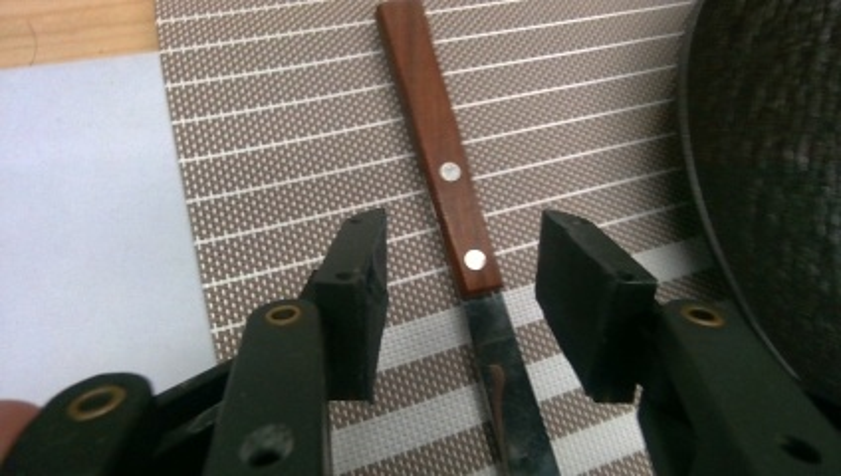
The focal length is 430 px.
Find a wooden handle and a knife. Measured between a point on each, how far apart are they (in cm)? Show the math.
Wooden handle: pixel (459, 231), depth ≈ 12.6 cm
Knife: pixel (524, 445), depth ≈ 12.1 cm
Offset in the image plane ≈ 6.3 cm
Depth offset = 12.6 - 12.1 = 0.5 cm
Total distance = √(offset in the image plane² + depth offset²) = √(6.3² + 0.5²) = 6.3 cm
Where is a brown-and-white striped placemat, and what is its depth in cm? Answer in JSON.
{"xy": [296, 157], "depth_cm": 13.4}
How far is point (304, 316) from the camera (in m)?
0.07
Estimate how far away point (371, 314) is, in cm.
8.0
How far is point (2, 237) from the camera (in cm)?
11.9
